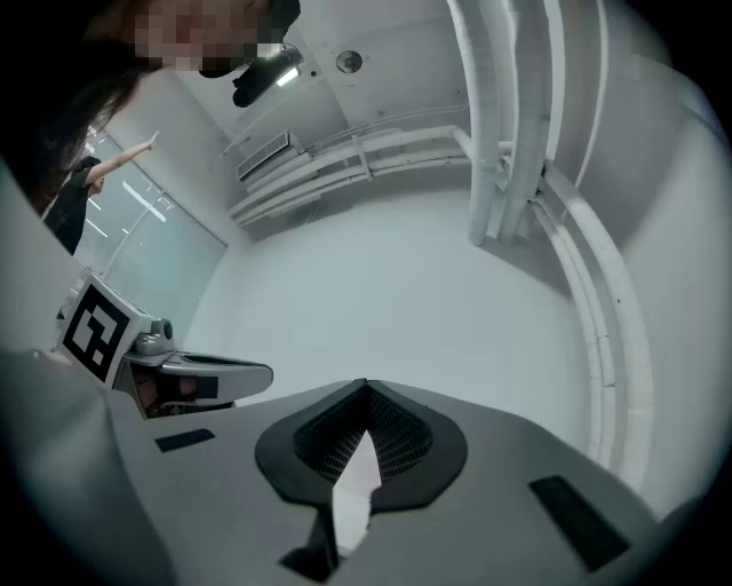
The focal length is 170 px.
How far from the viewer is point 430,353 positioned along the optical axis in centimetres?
80.9

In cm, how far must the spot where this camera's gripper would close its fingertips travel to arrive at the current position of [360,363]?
86.5

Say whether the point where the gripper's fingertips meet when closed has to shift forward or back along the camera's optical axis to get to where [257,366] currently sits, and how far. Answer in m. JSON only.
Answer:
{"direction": "forward", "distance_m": 0.040}

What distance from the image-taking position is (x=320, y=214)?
5.887ft

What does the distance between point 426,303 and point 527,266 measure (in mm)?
684

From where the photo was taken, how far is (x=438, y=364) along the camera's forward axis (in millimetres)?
770

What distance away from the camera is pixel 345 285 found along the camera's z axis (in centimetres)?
119.3

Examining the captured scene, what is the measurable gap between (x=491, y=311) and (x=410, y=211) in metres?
1.005

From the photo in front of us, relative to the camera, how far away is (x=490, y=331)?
0.752 meters

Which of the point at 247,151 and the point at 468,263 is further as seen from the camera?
the point at 247,151

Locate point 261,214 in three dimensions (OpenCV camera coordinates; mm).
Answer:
(-1303, -938, 1812)

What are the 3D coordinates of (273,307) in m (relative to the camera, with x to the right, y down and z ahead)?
(-0.792, 0.134, 1.345)

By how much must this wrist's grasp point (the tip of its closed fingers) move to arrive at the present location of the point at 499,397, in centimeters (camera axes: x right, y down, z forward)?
(60.2, 43.0, 49.3)

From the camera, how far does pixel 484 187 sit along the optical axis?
26.42 inches

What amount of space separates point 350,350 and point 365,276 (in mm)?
500

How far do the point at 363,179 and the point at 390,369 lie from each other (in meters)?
1.523

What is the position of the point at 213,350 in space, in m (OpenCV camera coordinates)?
(-1.617, 0.621, 1.393)

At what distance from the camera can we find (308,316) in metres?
1.174

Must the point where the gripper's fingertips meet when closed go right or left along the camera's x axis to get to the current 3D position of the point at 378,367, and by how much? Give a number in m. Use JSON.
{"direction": "right", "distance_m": 0.058}

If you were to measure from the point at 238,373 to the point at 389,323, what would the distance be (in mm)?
868

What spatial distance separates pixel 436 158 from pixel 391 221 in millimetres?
656

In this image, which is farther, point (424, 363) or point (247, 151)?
point (247, 151)

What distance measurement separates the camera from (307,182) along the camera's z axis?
4.881 feet

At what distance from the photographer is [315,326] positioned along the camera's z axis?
1.115m

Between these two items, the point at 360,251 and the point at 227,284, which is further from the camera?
the point at 227,284

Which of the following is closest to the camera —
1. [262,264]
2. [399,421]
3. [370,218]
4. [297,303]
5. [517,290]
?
[399,421]

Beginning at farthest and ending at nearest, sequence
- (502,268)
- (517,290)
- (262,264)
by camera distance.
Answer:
(262,264) → (502,268) → (517,290)
